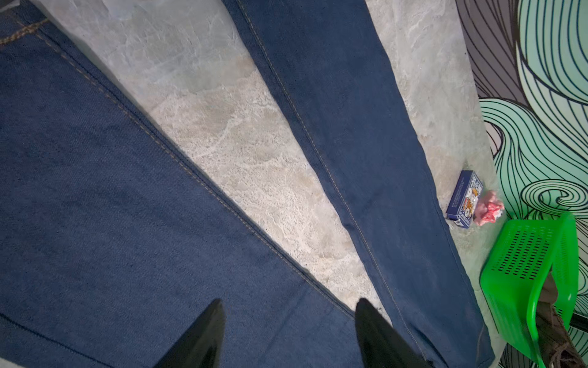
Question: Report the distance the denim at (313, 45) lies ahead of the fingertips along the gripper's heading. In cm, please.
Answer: Estimated 20.1 cm.

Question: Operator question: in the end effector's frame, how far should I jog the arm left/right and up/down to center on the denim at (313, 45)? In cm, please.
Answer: Shift 2.9 cm right and 11.8 cm up.

